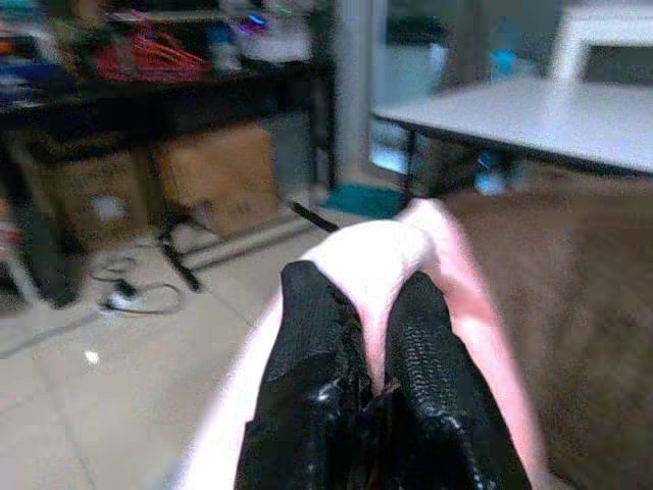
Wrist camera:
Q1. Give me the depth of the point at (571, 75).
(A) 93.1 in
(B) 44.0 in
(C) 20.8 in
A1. (B)

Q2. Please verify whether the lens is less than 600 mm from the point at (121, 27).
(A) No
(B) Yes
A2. (A)

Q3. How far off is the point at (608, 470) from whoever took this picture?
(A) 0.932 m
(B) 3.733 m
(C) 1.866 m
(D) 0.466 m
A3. (D)

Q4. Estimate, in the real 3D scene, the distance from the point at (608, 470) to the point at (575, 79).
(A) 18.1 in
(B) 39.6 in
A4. (B)

